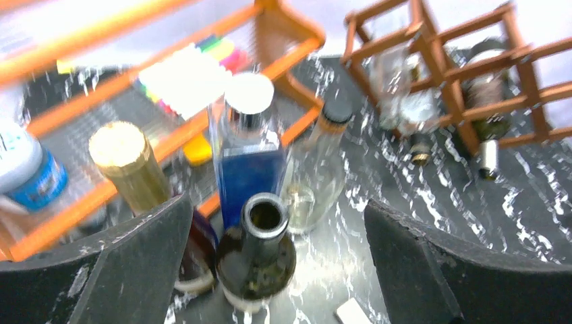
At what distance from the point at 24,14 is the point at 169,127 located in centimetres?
16.3

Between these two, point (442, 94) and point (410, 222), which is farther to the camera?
point (442, 94)

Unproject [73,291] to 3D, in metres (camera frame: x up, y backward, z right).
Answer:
(-0.029, -0.067, -0.048)

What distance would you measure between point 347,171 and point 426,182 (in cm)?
15.3

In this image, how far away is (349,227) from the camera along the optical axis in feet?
1.59

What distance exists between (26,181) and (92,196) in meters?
0.06

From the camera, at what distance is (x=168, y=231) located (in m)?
0.12

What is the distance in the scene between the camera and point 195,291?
0.39m

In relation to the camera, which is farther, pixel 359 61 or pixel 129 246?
pixel 359 61

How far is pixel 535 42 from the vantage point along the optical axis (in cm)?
73.4

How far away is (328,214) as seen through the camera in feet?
1.62

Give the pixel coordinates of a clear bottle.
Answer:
[398,88]

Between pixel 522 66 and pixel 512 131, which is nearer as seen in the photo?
pixel 522 66

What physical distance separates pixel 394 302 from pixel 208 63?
38.6 cm

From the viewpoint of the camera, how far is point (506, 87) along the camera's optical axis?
1.725ft

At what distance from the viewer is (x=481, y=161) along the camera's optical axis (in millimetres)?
533

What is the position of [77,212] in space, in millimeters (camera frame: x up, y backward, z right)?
(-48, -294, -206)

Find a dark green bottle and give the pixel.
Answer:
(256, 260)

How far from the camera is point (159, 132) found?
35.7 centimetres

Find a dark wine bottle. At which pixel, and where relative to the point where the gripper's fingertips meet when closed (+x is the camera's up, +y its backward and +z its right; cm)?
[487,101], offset (13.2, -37.4, 37.7)
